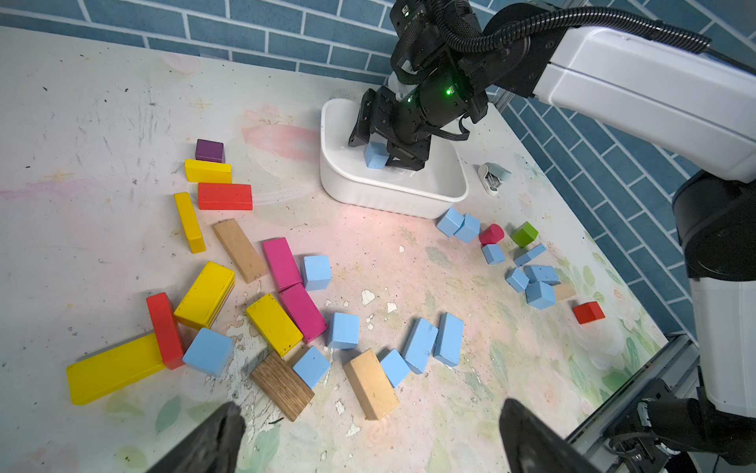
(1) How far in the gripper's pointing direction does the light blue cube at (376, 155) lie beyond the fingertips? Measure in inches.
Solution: Around 15.0 in to go.
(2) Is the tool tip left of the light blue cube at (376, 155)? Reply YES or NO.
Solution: YES
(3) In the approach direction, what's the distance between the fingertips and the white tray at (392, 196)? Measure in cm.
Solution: Around 31.6 cm forward.
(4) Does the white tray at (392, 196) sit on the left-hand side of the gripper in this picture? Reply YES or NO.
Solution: NO
